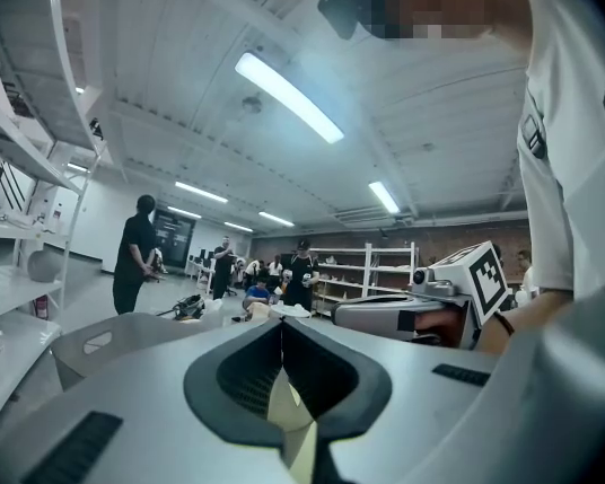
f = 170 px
Input: Which is nearer in depth, pixel [431, 323] or pixel [134, 183]? Reply in plain English.
Output: The nearer one is pixel [431, 323].
Input: For my depth test, please say which of pixel [404, 97] and pixel [222, 135] is the farther object. Reply in plain English.
Output: It's pixel [222, 135].
Input: How far back from the lens is pixel [321, 296] in m? Reply in plain English.
Output: The depth is 4.83 metres.
Input: For this image, determine the depth of pixel [195, 173]. Answer in m. Reply in plain English.
Output: I'd estimate 3.39 metres.
Input: Distance of pixel [306, 210] from the lens in m? Reply in plain English.
Output: Pixel [306, 210] sits about 5.05 metres away.
